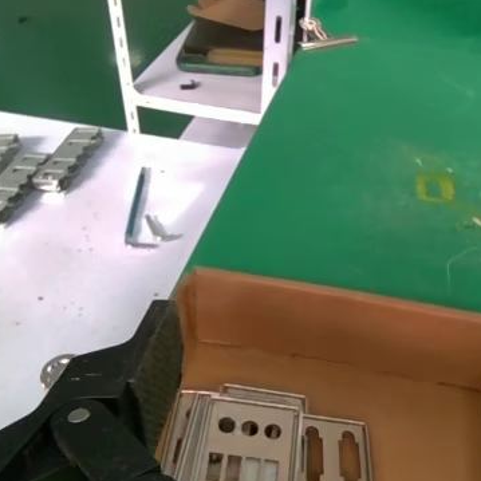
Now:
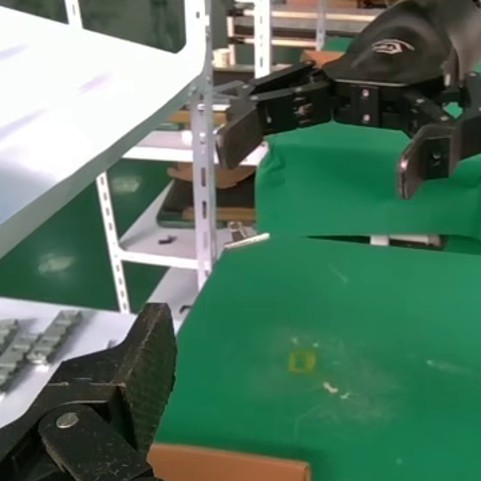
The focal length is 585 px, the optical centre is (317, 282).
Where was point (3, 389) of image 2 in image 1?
[2, 218]
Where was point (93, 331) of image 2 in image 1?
[119, 156]
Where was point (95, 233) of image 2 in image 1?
[102, 84]
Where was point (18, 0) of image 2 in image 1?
out of view
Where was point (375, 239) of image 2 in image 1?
hidden
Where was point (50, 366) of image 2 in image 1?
[64, 193]
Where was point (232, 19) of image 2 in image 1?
out of view
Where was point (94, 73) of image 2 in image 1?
out of view
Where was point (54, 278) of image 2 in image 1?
hidden
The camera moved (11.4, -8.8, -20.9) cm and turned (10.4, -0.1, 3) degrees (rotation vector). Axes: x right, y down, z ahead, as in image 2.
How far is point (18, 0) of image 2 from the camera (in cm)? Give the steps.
In image 1: out of view, so can't triangulate
Depth ≈ 450.5 cm
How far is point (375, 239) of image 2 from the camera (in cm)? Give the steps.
In image 1: hidden, so can't triangulate
Depth ≈ 145.8 cm
